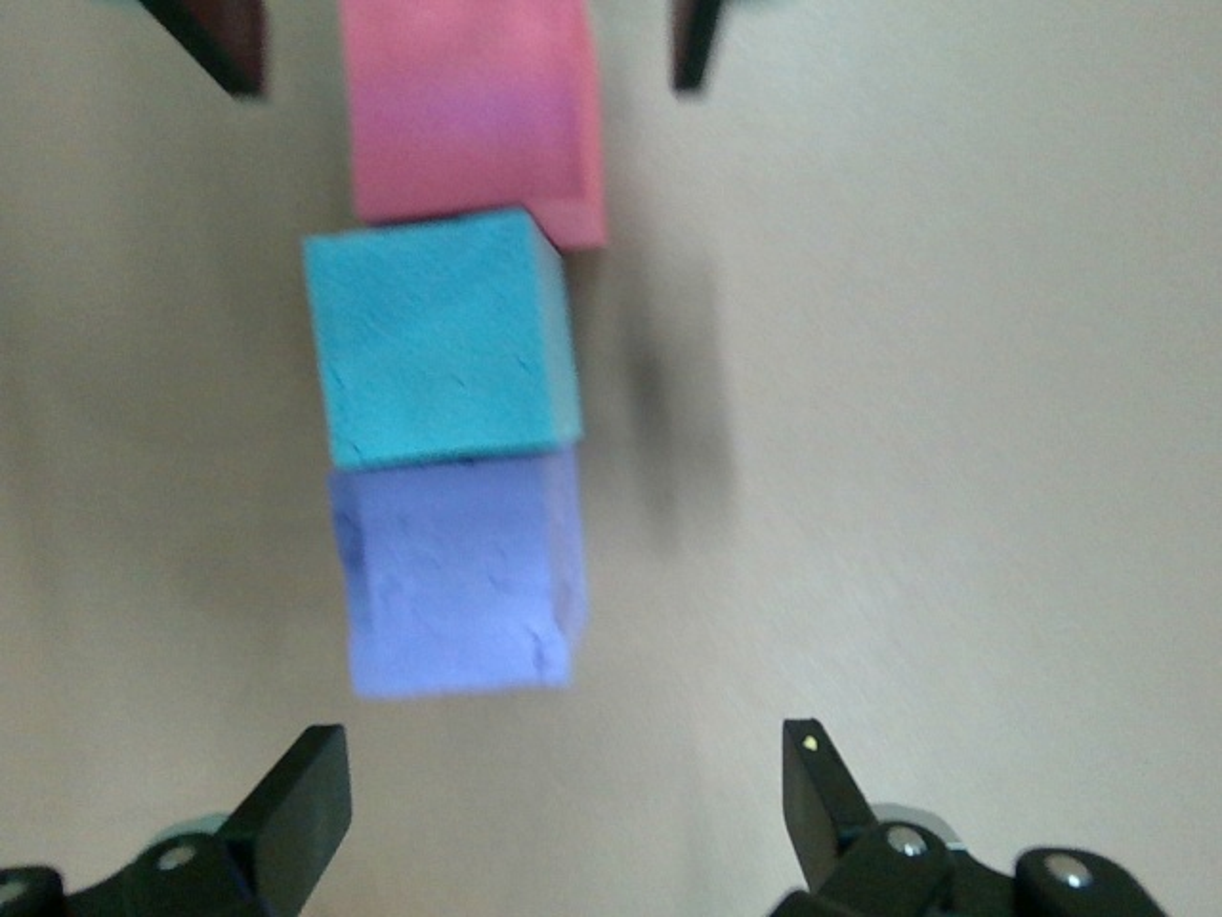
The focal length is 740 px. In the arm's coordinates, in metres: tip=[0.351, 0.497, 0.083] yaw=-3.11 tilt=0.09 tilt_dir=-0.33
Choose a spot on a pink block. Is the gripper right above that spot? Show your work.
Pink block: pixel (472, 94)
Spot straight below the gripper: (603, 615)
Gap right in the picture ≈ -0.025 m
Gap up in the picture ≈ 0.149 m
Picture right, in the arm's axes = (cos(yaw), sin(yaw)) = (cos(-3.11), sin(-3.11)) = (-1.000, -0.032)
Picture up, in the arm's axes = (-sin(yaw), cos(yaw)) = (0.032, -1.000)
Move = gap right × picture right + gap up × picture up = -0.025 × (-1.000, -0.032) + 0.149 × (0.032, -1.000) = (0.030, -0.148) m
New position = tip + move = (0.351, 0.497) + (0.030, -0.148) = (0.381, 0.349) m
Distance to move = √(0.030² + (-0.148)²) = 0.151 m
Lined up (within 0.02 m)? 0.151 ≥ 0.02, so no
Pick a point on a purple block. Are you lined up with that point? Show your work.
Purple block: pixel (461, 553)
Spot straight below the gripper: (603, 615)
Gap right in the picture ≈ -0.032 m
Gap up in the picture ≈ 0.034 m
Picture right, in the arm's axes = (cos(yaw), sin(yaw)) = (cos(-3.11), sin(-3.11)) = (-1.000, -0.032)
Picture up, in the arm's axes = (-sin(yaw), cos(yaw)) = (0.032, -1.000)
Move = gap right × picture right + gap up × picture up = -0.032 × (-1.000, -0.032) + 0.034 × (0.032, -1.000) = (0.033, -0.033) m
New position = tip + move = (0.351, 0.497) + (0.033, -0.033) = (0.384, 0.464) m
Distance to move = √(0.033² + (-0.033)²) = 0.047 m
Lined up (within 0.02 m)? 0.047 ≥ 0.02, so no
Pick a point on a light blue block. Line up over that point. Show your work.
Light blue block: pixel (443, 339)
Spot straight below the gripper: (603, 615)
Gap right in the picture ≈ -0.033 m
Gap up in the picture ≈ 0.089 m
Picture right, in the arm's axes = (cos(yaw), sin(yaw)) = (cos(-3.11), sin(-3.11)) = (-1.000, -0.032)
Picture up, in the arm's axes = (-sin(yaw), cos(yaw)) = (0.032, -1.000)
Move = gap right × picture right + gap up × picture up = -0.033 × (-1.000, -0.032) + 0.089 × (0.032, -1.000) = (0.036, -0.088) m
New position = tip + move = (0.351, 0.497) + (0.036, -0.088) = (0.387, 0.409) m
Distance to move = √(0.036² + (-0.088)²) = 0.095 m
Lined up before moving (within 0.02 m)? 0.095 ≥ 0.02, so no
